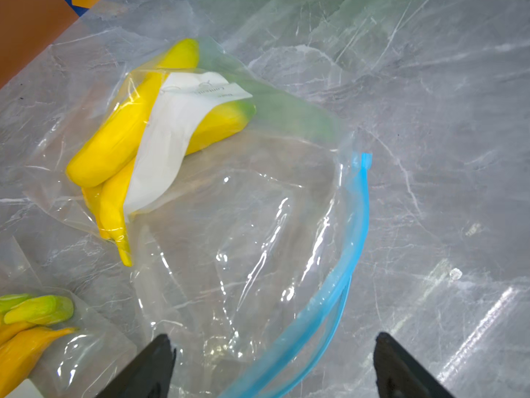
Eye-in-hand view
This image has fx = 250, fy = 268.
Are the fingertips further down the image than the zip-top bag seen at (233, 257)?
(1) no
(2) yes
2
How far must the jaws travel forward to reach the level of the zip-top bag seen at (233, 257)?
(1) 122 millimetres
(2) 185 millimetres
1
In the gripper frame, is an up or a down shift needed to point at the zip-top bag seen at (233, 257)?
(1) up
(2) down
2
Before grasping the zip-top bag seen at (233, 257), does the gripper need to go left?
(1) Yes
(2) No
1
